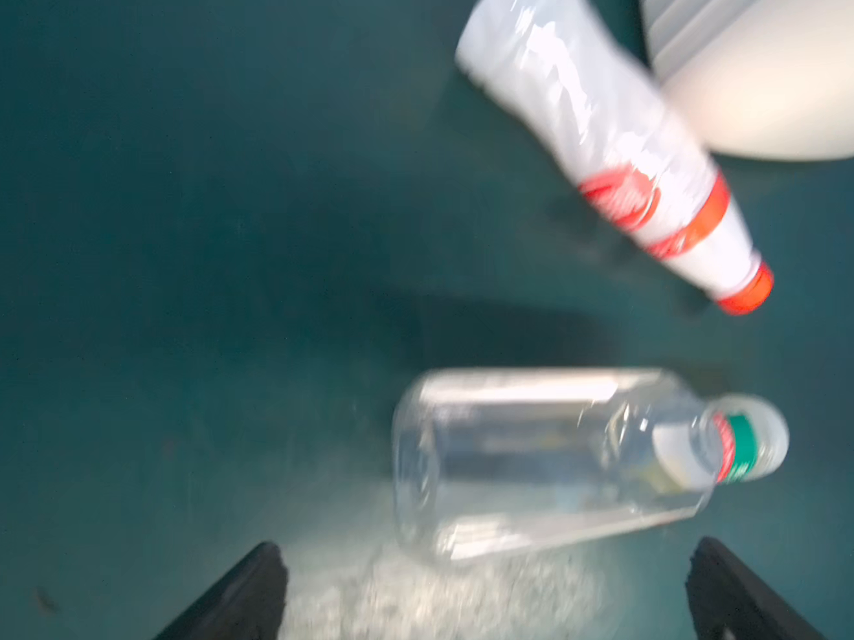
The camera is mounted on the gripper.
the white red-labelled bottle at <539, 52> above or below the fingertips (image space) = above
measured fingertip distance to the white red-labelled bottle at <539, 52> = 167 millimeters
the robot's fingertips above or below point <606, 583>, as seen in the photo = above
